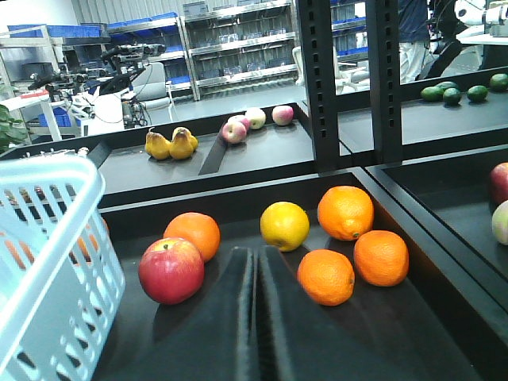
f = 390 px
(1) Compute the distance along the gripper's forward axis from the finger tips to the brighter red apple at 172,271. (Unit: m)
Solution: 0.350 m
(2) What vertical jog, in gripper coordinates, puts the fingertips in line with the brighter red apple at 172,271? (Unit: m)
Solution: down: 0.239 m
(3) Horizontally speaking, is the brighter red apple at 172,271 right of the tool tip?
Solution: no
